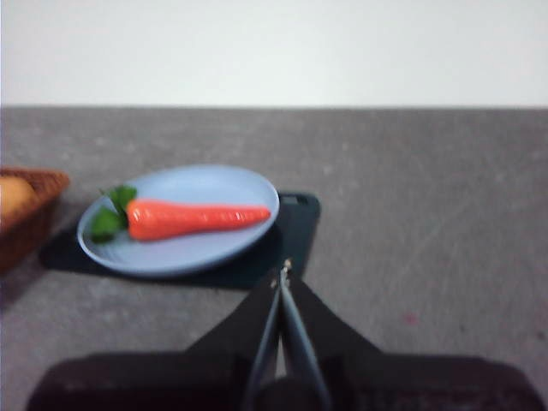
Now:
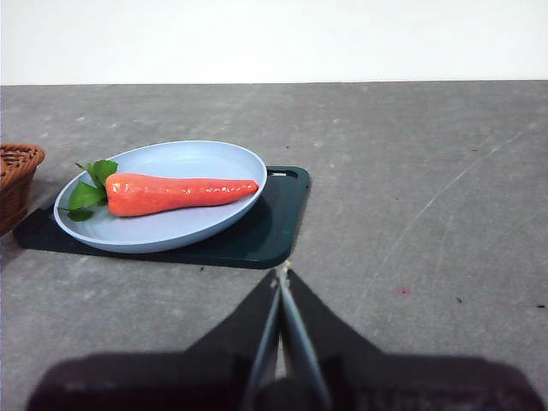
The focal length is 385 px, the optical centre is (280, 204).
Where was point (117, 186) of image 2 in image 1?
[137, 212]
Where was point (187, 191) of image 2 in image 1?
[203, 217]
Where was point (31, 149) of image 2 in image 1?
[56, 175]
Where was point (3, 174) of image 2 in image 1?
[30, 199]
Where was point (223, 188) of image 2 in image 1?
[237, 214]
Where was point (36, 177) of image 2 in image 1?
[59, 200]
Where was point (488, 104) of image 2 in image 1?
[493, 132]
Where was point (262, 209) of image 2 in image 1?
[274, 236]
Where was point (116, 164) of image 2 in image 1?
[135, 190]
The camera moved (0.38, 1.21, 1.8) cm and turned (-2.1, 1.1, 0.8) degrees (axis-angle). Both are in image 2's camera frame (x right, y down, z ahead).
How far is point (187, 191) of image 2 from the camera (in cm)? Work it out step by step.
Same point in image 1: (203, 217)
Lens distortion: small
Without the rotation = (203, 217) rotated by (2.1, -1.1, -0.8) degrees = (195, 204)
Disparity in y = 204 − 191 = 13 px
Pixels from centre = 204 − 204 = 0 px
Depth = (focal length × move down − pixels from centre × move ahead) ÷ disparity = (385 × 1.21 − 0 × 1.8) ÷ 13 = (465.85 − 0) ÷ 13 = 465.85 ÷ 13 = 35.8 cm
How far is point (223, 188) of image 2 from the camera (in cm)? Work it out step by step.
Same point in image 1: (237, 214)
Lens distortion: small
Without the rotation = (237, 214) rotated by (2.1, -1.1, -0.8) degrees = (230, 201)
Disparity in y = 201 − 188 = 13 px
Pixels from centre = 201 − 204 = -3 px
Depth = (focal length × move down − pixels from centre × move ahead) ÷ disparity = (385 × 1.21 − (-3) × 1.8) ÷ 13 = (465.85 − (-5.4)) ÷ 13 = 471.25 ÷ 13 = 36.2 cm
